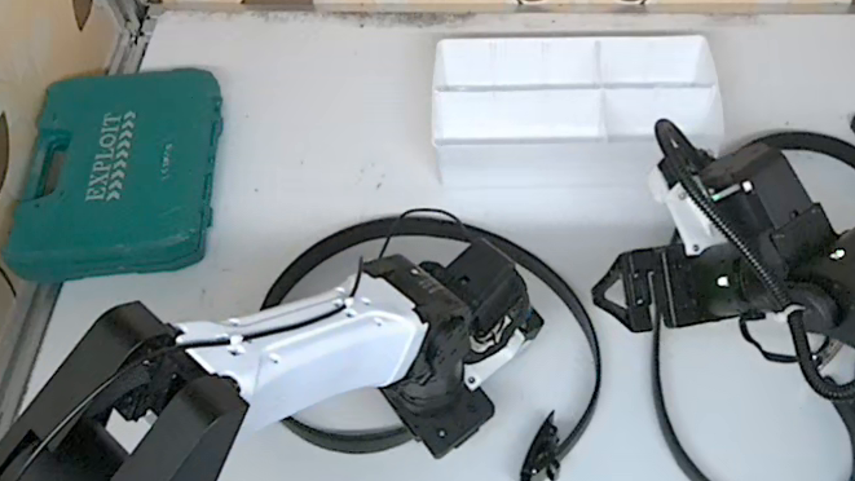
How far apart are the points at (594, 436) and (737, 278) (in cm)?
25.0
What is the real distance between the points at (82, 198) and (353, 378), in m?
0.54
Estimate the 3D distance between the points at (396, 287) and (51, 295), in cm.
54.7
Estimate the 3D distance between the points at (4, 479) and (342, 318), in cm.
19.3
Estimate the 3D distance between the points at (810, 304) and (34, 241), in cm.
77.2
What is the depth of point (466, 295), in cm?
72.7
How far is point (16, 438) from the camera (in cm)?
47.4
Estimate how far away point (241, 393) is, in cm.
48.7
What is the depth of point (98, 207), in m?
0.99
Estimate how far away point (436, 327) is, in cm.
64.3
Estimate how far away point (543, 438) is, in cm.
85.3
